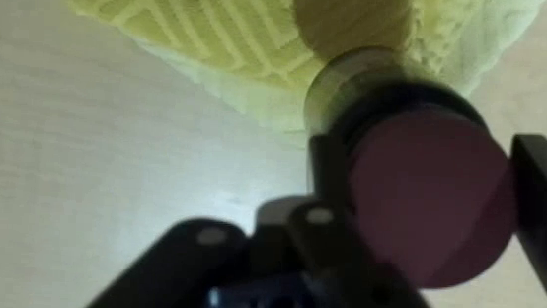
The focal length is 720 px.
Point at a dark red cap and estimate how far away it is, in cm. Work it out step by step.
Location: (434, 201)
Endpoints: (377, 123), (488, 266)
Size in the image = √((488 − 377)² + (266 − 123)²) = 181 px
Physical size ≈ 4.1 cm
Distance = focal length × physical size ÷ size in the image = 720 × 4.1 ÷ 181 = 16.3 cm
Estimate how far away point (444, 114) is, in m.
0.16
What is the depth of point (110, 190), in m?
0.36
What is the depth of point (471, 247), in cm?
16.2
